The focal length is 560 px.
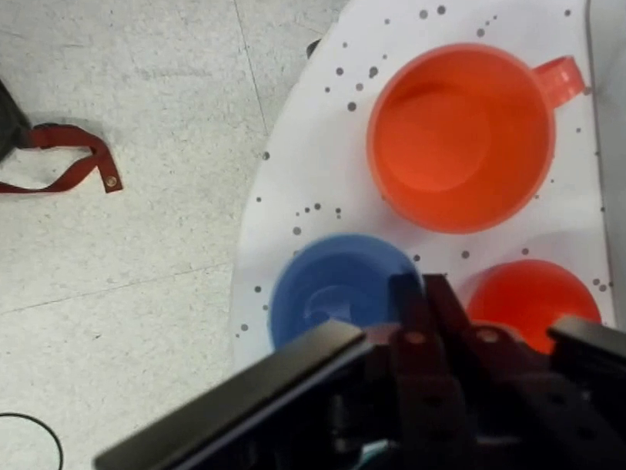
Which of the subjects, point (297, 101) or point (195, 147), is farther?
point (195, 147)

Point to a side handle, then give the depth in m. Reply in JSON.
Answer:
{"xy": [562, 81], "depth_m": 0.172}

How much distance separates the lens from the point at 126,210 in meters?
0.798

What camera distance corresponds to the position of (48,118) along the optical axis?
30.57 inches

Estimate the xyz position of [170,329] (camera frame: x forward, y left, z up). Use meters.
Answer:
(0.831, 0.209, -0.139)

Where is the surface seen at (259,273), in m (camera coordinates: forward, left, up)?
(0.224, 0.021, -0.015)

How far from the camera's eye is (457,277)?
0.727 ft

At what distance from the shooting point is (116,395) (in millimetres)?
855

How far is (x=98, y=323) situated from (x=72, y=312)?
0.130 feet

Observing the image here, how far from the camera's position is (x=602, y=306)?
22.3cm

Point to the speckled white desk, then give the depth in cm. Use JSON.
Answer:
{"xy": [314, 173], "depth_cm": 21.6}

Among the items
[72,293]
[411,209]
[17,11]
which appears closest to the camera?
[411,209]

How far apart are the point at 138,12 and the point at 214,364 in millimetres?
495

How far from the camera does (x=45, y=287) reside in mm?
823

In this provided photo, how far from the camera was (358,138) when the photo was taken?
0.697ft

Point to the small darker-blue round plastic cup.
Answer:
(330, 290)

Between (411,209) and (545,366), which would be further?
(411,209)

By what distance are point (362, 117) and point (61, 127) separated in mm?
663

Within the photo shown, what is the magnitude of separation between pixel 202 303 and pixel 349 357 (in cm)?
73.0

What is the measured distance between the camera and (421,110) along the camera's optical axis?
8.21 inches
